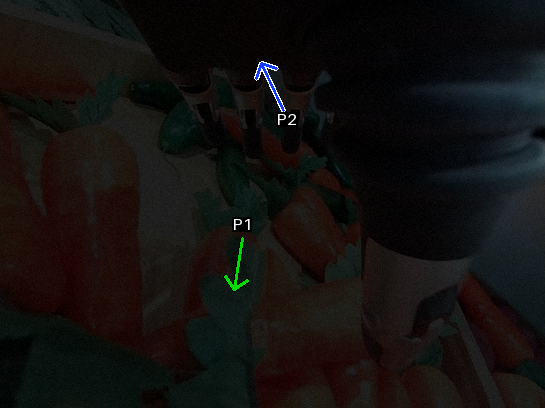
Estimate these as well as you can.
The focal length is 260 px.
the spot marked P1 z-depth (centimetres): 10.4
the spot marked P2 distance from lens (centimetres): 8.5
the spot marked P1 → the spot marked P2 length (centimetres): 8.4
